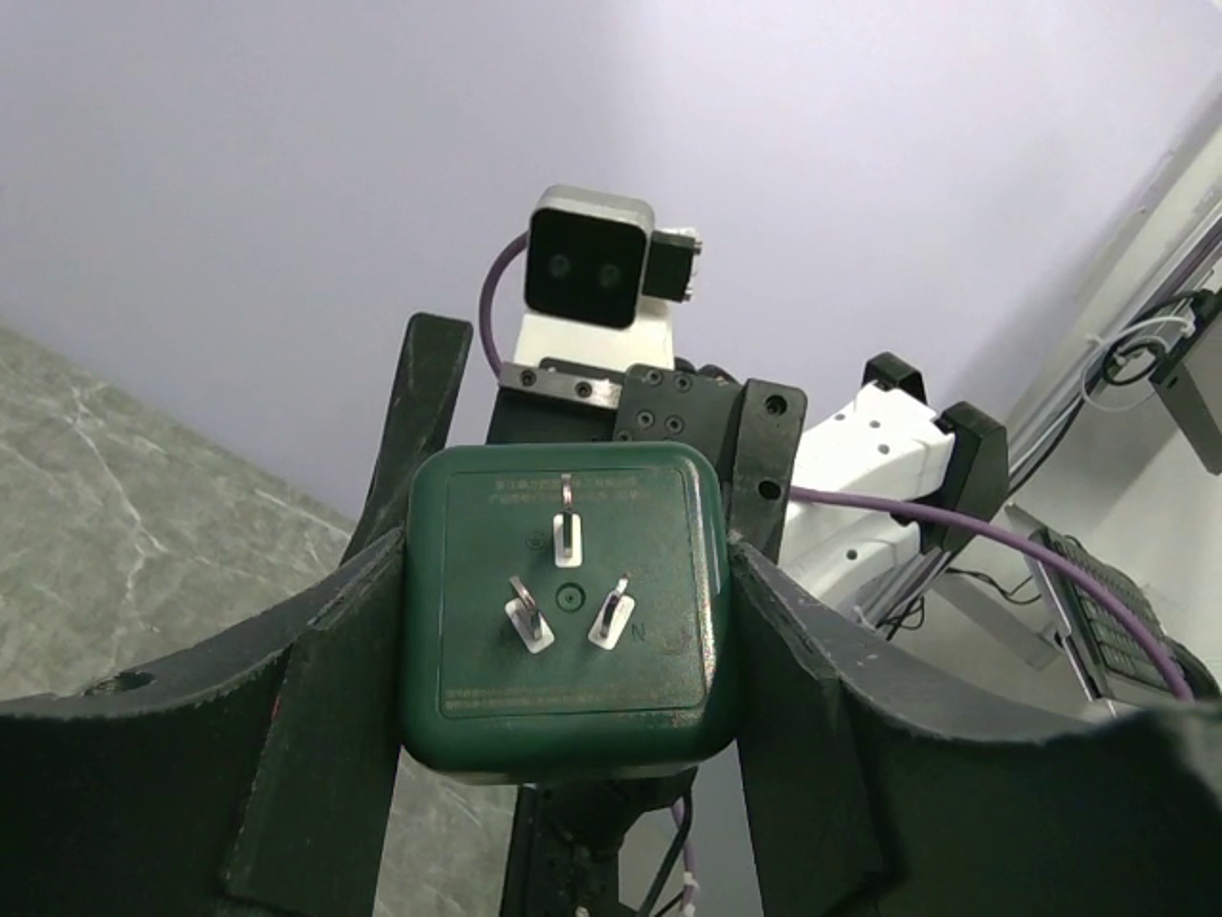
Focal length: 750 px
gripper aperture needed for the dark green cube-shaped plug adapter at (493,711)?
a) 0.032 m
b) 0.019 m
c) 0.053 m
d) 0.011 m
c)
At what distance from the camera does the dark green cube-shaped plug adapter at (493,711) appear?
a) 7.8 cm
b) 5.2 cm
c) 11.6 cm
c)
